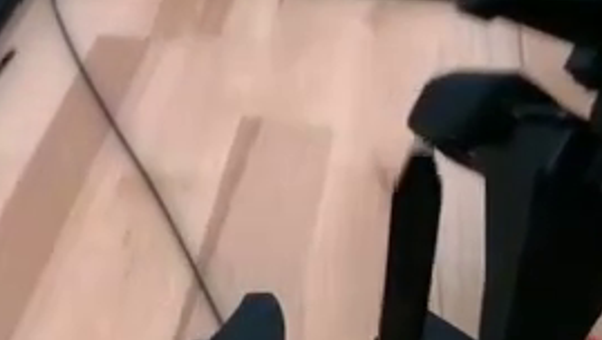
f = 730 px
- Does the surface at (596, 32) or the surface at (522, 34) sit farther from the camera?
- the surface at (522, 34)
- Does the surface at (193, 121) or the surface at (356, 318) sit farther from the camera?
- the surface at (193, 121)
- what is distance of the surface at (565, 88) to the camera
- 35.9 centimetres
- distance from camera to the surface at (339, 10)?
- 39.7 centimetres
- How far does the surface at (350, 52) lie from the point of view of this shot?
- 37.3 centimetres
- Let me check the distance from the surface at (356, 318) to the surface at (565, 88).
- 16.9 centimetres
